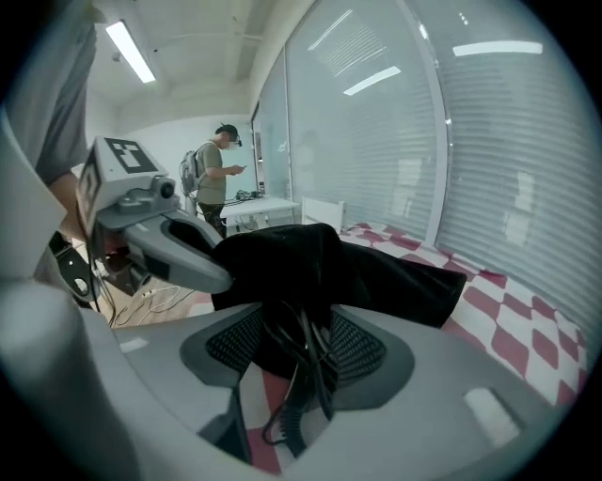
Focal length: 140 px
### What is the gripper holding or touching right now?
The gripper's jaws appear to be touching a piece of black fabric.

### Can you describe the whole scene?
A gripper is working over a table with a red and white checkered covering, and a black piece of fabric lies on it. Another gripper-like device with a square marker is on the left. In the background, a person with a backpack and a cap stands near a white table, beside a wall of glass panels with blinds.

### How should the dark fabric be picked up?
Pinch a fold and lift gently.

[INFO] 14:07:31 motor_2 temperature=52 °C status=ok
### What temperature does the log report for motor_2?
The log reports 52 °C for motor_2.

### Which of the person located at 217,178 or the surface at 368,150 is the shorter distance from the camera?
surface at 368,150

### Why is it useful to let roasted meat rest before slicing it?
Resting helps the meat keep more of its juices when it is cut.

